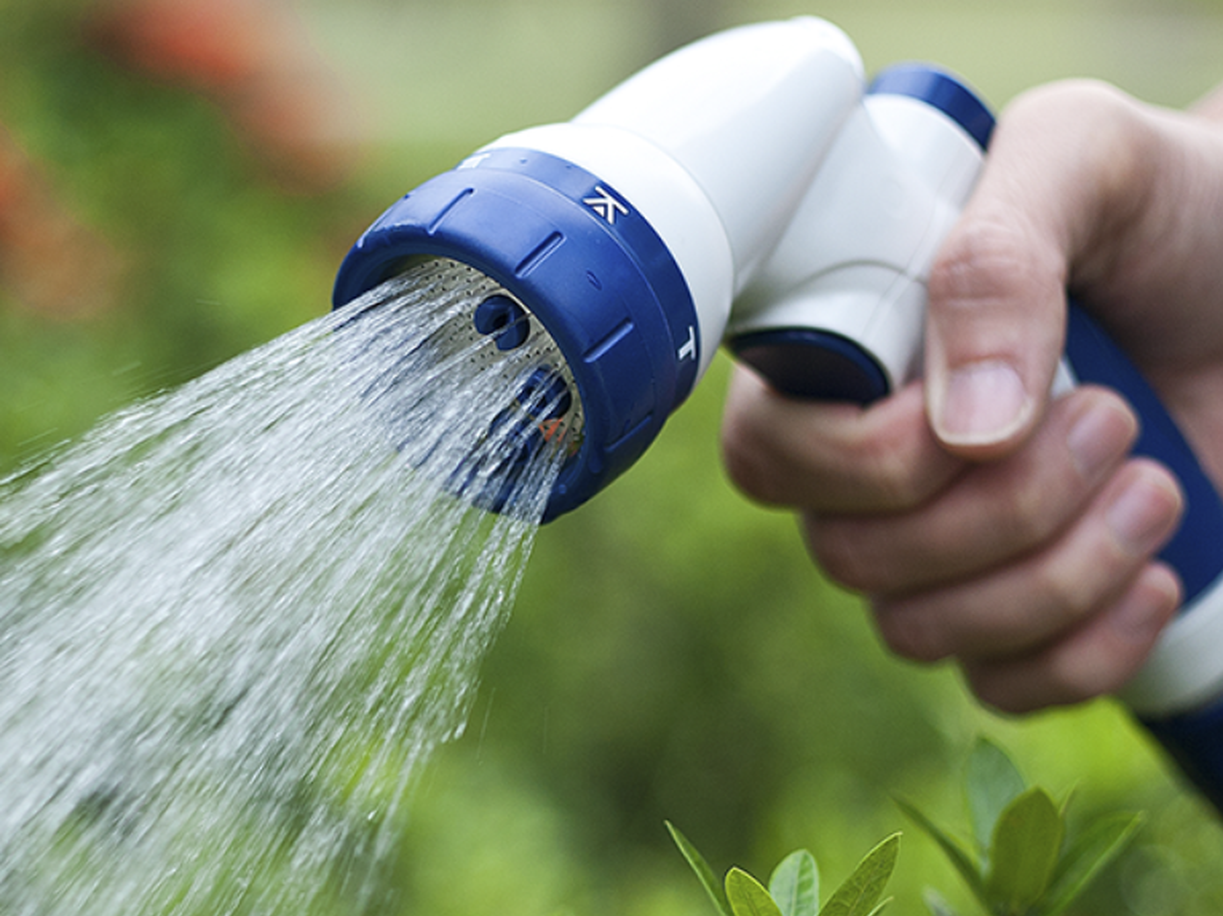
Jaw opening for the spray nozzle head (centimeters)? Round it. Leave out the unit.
5
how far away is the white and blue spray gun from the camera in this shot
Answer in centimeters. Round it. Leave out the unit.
44
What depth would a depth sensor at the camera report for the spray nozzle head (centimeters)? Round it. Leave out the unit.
36
